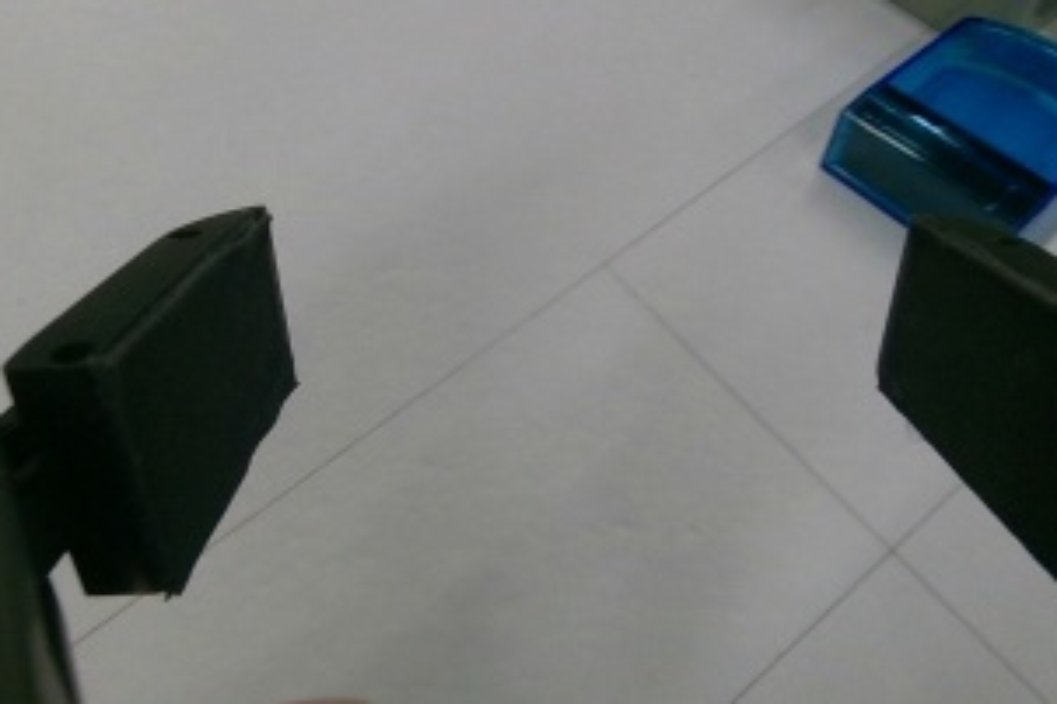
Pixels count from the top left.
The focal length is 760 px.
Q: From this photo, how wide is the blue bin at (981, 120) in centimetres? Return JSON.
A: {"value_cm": 6.2}
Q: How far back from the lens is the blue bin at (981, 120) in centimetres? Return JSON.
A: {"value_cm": 19.3}
